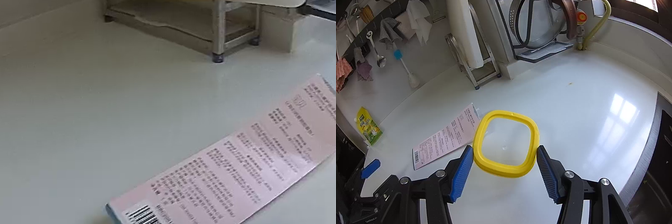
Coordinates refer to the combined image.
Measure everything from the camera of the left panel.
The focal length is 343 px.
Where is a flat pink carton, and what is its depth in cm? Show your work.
Position in the image: (235, 173)
Opposite edges: (217, 141), (259, 210)
Apparent span = sqrt((259 - 217)^2 + (210 - 141)^2) = 81 px
True span ≈ 5.2 cm
Distance = focal length * true span / apparent span = 343 * 5.2 / 81 = 22.0 cm
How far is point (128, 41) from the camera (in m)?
0.43
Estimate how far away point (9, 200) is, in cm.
22.1
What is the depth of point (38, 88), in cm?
34.2
